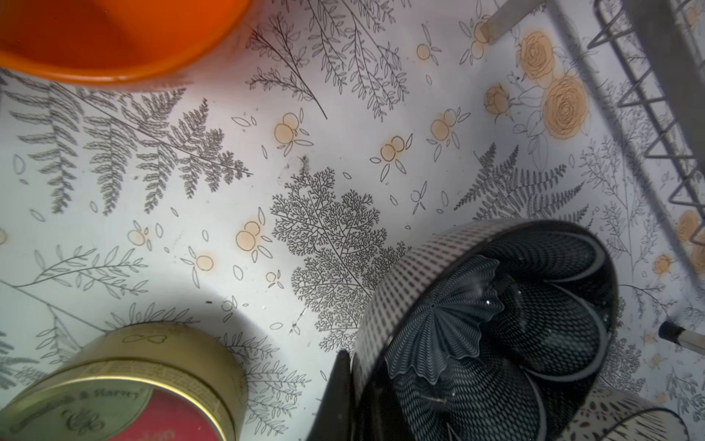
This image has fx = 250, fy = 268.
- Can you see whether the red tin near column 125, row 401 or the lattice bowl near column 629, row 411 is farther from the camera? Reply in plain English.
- Out of the red tin near column 125, row 401 and the lattice bowl near column 629, row 411, the one further from the camera is the lattice bowl.
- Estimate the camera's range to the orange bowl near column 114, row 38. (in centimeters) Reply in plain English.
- The orange bowl near column 114, row 38 is at a depth of 11.3cm.
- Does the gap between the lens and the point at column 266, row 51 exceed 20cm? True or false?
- false
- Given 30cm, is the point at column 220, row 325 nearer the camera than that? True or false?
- true
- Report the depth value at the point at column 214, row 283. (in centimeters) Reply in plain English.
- The z-distance from the camera to the point at column 214, row 283 is 13.8cm.
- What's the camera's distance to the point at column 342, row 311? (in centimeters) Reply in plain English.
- The range from the camera to the point at column 342, row 311 is 15.8cm.
